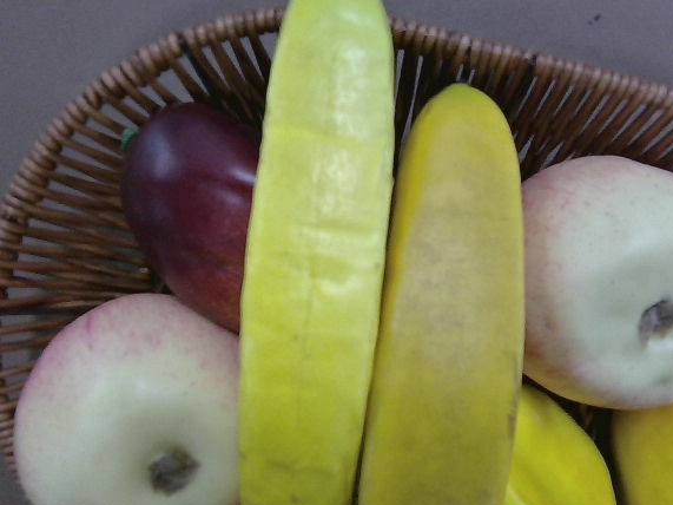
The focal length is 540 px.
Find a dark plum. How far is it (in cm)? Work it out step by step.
Location: (190, 165)
Edges: (175, 294), (197, 103)
Size in the image = sqrt((197 - 175)^2 + (294 - 103)^2) = 192 px
Actual size: about 5.9 cm
Depth = focal length * actual size / size in the image = 540 * 5.9 / 192 = 16.6 cm
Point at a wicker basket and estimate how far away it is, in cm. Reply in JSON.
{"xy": [72, 256], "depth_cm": 19.4}
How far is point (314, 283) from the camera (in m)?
0.127
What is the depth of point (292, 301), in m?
0.126
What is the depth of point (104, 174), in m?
0.185
